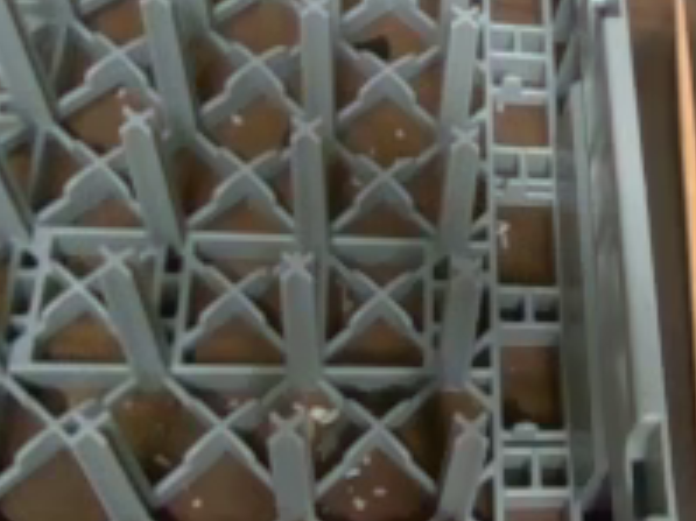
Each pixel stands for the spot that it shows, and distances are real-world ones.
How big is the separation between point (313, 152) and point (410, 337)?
0.086 m

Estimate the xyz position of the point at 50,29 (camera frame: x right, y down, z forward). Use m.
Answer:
(-0.116, -0.094, 0.510)

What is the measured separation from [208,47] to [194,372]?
151mm

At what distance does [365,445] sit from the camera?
42.0 centimetres

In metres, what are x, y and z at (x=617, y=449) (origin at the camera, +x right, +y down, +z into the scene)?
(0.085, 0.060, 0.354)

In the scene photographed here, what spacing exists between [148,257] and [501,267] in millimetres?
133

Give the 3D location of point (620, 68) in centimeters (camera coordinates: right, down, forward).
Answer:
(9.7, -6.9, 39.8)

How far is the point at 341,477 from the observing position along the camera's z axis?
419mm

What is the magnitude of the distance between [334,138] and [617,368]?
0.565ft

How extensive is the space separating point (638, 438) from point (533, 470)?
0.080 metres

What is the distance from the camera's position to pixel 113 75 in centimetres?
49.7

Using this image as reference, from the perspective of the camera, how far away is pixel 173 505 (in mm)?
421

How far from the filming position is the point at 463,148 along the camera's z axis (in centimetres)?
39.0

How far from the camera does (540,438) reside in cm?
41.9

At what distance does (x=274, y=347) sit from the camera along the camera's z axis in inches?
17.46

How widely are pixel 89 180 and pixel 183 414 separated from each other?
3.92 inches

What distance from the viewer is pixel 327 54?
1.429 feet

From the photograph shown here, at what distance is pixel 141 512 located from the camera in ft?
1.327
